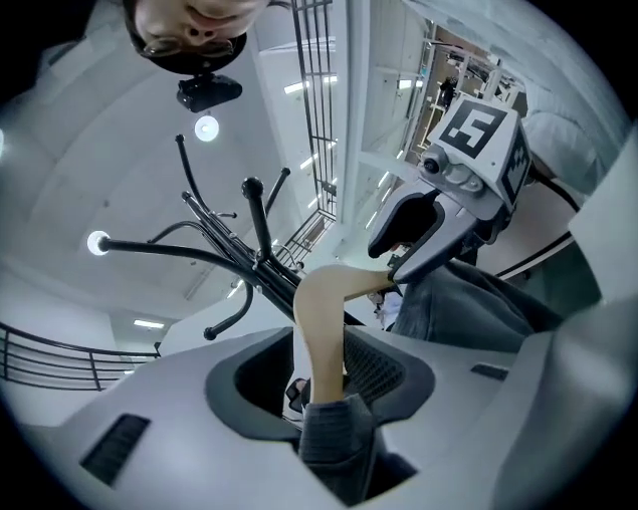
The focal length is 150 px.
Query: Distance from camera: which is greater, point (295, 282) or point (427, 255)?
Result: point (295, 282)
Query: Is point (446, 157) nearer than 20 cm to the camera or not? True or false?
Result: true
Query: Could you estimate how far point (421, 250) is from the camera?
Result: 12.8 cm
Query: From the camera's point of view, which is nearer: point (418, 276) or point (406, 193)?
Result: point (418, 276)
Query: Distance, point (446, 157) to point (421, 250)?
Result: 9.6 cm
Query: Find the distance between point (446, 244) and the camera.
Result: 11.2 cm
